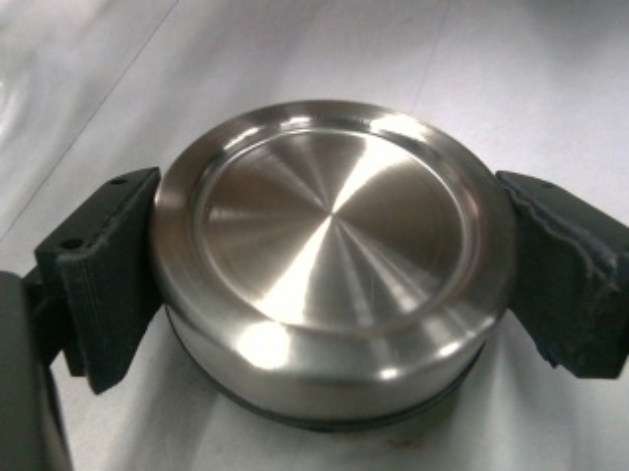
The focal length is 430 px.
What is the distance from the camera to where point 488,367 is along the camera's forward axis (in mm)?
98

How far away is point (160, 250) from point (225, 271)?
1.4cm

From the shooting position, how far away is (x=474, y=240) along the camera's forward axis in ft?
0.270

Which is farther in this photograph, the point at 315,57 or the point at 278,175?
the point at 315,57

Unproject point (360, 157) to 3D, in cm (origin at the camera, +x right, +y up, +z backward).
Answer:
(1.0, 1.7, -9.4)

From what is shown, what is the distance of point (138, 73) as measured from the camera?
0.433ft

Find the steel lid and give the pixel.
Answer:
(329, 256)

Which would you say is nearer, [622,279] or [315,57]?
[622,279]

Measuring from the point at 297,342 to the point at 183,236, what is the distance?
0.100ft

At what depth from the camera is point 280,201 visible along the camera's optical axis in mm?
87

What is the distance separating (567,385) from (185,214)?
91 millimetres

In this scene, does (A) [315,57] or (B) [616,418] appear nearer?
(B) [616,418]

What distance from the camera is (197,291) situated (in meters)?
0.075

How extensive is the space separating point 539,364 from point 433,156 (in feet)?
0.175

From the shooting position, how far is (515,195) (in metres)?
0.092

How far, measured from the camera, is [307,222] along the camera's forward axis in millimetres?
84

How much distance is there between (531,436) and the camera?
0.301 feet

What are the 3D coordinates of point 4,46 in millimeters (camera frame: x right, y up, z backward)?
(-104, 64, -137)
